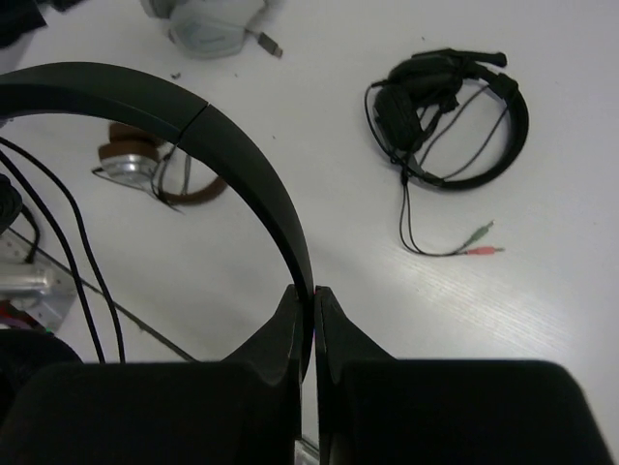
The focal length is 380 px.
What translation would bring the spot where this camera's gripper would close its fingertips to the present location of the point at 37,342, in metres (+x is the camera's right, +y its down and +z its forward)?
(-0.122, 0.025, 0.019)

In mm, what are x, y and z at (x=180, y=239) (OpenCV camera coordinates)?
(-204, 4, 568)

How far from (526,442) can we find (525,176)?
0.517 m

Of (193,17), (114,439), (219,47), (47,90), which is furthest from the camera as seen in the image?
(219,47)

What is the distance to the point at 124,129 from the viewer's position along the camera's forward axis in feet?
1.741

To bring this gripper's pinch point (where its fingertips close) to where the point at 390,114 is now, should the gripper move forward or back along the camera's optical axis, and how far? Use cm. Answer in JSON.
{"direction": "forward", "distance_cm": 30.3}

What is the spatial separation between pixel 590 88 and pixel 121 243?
68.6 centimetres

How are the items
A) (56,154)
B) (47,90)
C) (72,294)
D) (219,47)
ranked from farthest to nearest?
(56,154) > (72,294) > (219,47) > (47,90)

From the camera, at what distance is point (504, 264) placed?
46.9 cm

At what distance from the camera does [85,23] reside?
65.3 cm

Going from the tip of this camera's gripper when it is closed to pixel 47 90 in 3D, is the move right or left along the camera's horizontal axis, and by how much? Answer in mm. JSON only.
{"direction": "left", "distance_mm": 60}

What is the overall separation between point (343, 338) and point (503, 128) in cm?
48.8

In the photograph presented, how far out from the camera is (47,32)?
0.669 m

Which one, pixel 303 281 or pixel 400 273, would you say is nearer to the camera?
pixel 303 281

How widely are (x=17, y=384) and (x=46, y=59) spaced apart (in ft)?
2.368

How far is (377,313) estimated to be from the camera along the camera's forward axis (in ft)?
1.627

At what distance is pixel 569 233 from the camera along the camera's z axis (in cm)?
45.7

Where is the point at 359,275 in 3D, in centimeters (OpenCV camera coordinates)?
(5.7, 5.1, 50.6)

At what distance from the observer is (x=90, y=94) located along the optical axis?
88 millimetres

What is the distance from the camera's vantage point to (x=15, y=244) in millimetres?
613

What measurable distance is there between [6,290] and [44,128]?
28.0 cm

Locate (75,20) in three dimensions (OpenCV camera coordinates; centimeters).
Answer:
(-42.1, -37.8, 65.9)

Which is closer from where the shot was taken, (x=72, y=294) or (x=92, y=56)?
(x=72, y=294)

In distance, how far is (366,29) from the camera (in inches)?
21.36

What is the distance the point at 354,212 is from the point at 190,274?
0.257 meters

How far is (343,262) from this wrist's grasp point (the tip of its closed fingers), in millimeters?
366

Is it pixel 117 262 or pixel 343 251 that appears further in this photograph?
pixel 117 262
